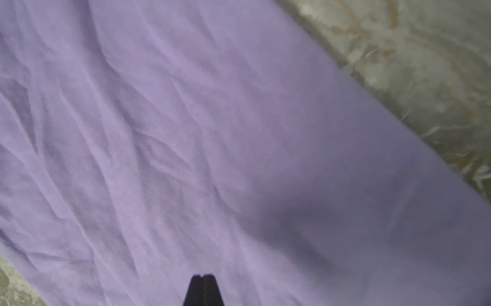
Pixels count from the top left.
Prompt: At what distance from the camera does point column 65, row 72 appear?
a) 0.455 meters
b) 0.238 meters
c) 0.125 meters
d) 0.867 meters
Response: c

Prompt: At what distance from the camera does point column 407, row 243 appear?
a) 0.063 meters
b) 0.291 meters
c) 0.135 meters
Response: c

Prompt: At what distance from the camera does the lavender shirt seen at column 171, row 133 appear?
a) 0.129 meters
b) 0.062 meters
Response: a

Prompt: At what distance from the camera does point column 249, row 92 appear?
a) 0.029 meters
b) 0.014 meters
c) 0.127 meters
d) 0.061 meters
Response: c

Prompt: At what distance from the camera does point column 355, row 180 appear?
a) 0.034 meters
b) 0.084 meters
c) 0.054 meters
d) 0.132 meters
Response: d

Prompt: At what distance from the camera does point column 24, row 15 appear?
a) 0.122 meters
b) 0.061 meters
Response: a

